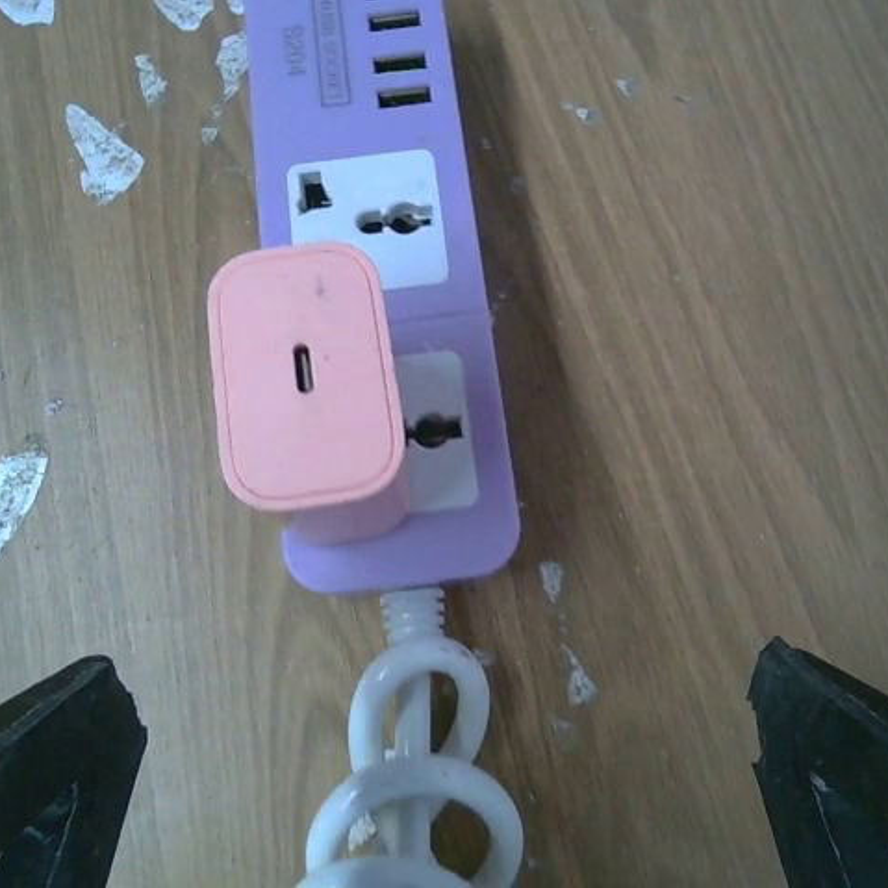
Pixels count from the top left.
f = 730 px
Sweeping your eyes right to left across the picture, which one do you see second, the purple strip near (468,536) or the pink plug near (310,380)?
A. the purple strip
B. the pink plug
B.

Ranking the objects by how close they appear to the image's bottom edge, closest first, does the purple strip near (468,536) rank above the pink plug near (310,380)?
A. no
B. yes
B.

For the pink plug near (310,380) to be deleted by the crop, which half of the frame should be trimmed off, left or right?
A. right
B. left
B.

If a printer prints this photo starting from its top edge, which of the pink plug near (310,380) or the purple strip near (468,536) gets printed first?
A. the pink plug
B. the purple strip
A.

